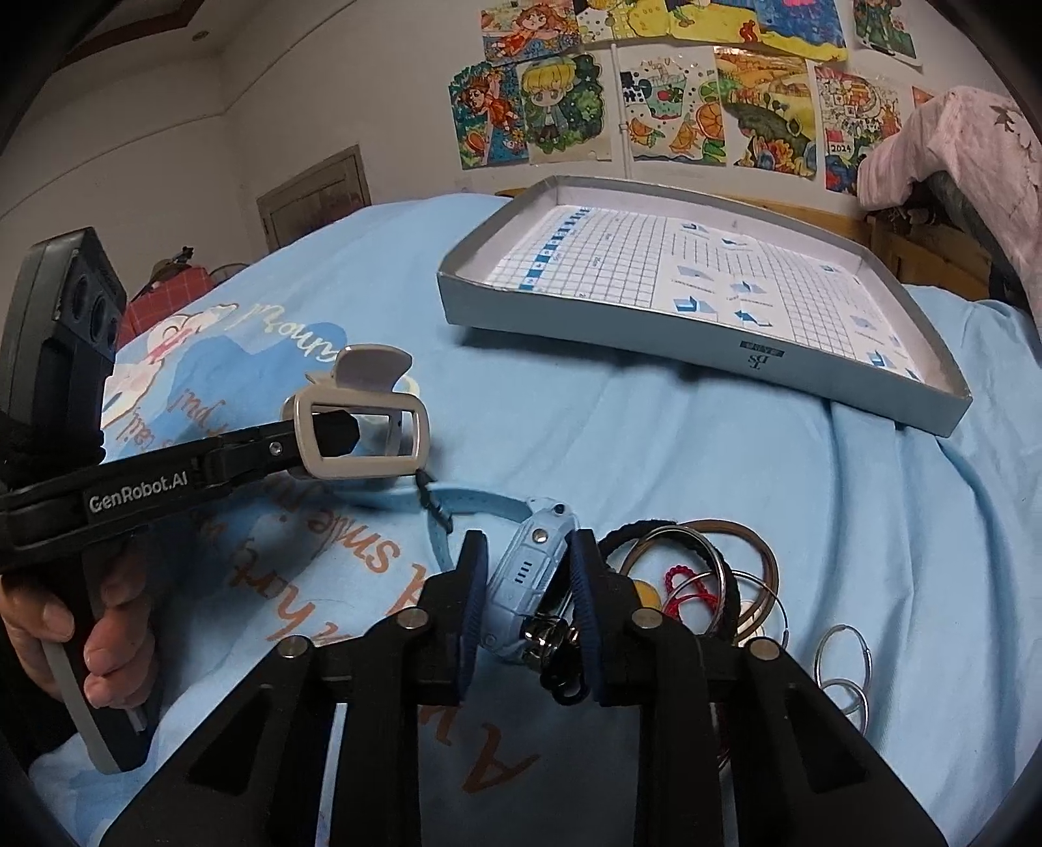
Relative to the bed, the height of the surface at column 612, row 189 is 9cm.
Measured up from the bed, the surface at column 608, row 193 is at 9cm.
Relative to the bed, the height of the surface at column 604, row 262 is 4cm.
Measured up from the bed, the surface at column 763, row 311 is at 3cm.
